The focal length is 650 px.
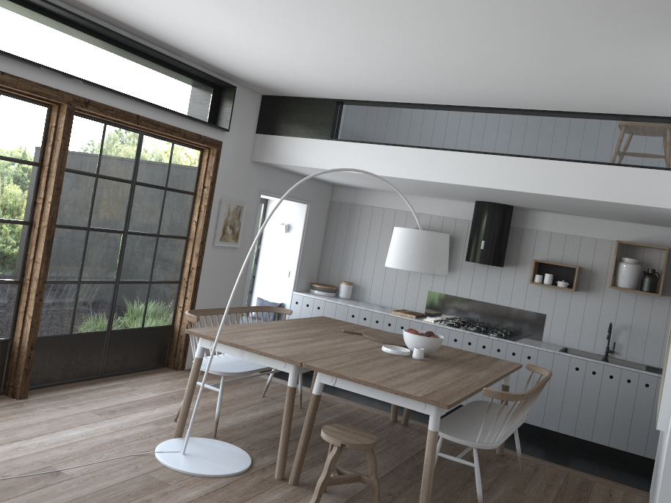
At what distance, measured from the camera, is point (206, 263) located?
6326 millimetres

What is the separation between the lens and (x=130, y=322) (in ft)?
18.8

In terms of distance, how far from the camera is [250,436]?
15.6 ft

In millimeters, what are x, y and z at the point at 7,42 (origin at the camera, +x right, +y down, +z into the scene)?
(-2202, -1399, 4220)

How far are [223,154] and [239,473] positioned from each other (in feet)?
10.7

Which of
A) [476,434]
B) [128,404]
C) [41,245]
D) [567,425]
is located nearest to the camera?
[476,434]

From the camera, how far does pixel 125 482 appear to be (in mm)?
3649

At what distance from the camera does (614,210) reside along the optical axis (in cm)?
580

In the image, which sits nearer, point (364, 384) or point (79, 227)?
point (364, 384)

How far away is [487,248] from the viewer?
707 centimetres

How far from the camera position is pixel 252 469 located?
4.16 meters

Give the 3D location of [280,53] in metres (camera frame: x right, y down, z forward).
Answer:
(-0.43, -1.51, 4.90)

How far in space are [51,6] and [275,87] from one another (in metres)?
2.33

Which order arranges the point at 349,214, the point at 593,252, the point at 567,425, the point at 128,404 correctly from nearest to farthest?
the point at 128,404, the point at 567,425, the point at 593,252, the point at 349,214

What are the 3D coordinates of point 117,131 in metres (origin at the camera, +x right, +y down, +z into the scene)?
(-1.79, -0.98, 5.23)

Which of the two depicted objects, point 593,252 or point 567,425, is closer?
point 567,425

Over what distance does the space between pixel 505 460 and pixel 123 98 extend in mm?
4180

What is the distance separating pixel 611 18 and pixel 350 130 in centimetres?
329

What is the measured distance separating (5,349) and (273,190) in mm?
3340

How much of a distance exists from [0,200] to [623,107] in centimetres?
458

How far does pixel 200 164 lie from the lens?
6213 mm

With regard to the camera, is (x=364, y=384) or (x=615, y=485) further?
(x=615, y=485)

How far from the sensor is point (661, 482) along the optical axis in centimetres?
337
